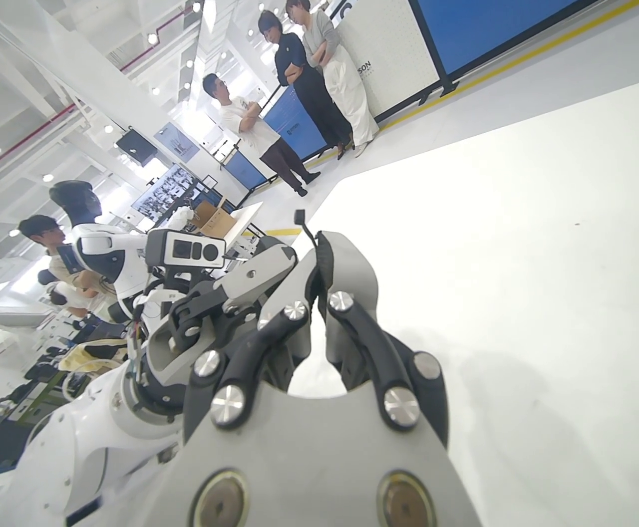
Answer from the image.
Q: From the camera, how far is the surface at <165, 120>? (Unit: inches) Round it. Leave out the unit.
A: 135
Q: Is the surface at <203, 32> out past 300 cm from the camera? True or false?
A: True
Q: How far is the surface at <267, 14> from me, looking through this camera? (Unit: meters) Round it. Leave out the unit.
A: 2.01
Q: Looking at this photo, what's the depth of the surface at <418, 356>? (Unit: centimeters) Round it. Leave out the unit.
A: 7
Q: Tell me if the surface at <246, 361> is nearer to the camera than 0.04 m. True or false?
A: False
